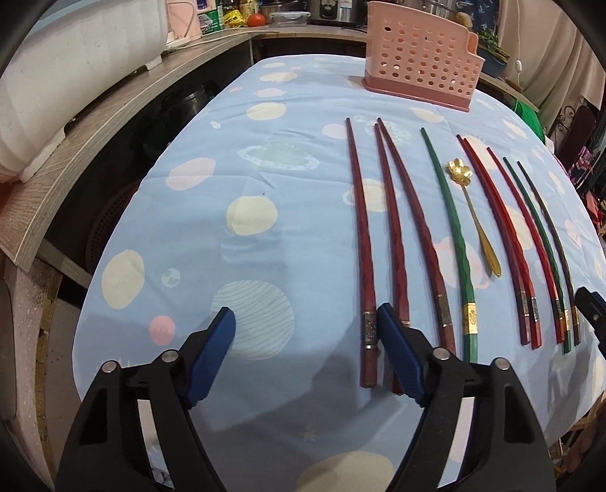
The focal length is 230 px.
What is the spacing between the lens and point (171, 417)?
0.043 meters

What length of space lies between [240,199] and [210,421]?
146 mm

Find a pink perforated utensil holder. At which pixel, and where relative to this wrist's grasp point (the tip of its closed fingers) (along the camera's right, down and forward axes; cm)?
[419, 60], offset (16.0, -29.2, 8.5)

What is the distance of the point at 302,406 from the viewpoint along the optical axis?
0.096m

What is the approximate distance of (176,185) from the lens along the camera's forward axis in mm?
175

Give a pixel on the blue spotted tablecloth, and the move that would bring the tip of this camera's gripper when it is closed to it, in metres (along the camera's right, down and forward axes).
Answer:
(246, 151), offset (-0.051, -0.120, 0.064)

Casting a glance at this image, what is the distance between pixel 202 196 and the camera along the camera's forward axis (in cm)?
16.6

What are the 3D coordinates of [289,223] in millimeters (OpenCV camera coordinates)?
(-9, -15, 152)

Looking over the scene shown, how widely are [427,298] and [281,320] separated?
0.284ft

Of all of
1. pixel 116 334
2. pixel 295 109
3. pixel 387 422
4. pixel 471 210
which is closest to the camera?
pixel 387 422

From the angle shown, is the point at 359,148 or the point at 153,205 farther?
the point at 359,148

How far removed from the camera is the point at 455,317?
115 mm

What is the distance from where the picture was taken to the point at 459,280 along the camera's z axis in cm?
12.7

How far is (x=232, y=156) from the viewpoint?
191mm

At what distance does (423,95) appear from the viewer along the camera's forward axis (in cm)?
26.2

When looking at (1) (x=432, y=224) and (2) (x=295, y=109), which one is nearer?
(1) (x=432, y=224)

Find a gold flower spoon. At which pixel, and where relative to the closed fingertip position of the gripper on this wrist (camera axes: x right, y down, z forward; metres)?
(473, 212), offset (0.143, -0.063, 0.026)

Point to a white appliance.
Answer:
[57,76]

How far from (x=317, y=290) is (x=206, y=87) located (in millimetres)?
648

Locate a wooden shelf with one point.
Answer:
(94,125)

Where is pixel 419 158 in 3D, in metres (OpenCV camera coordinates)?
(0.108, -0.082, 0.189)

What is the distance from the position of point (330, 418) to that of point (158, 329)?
10.9cm
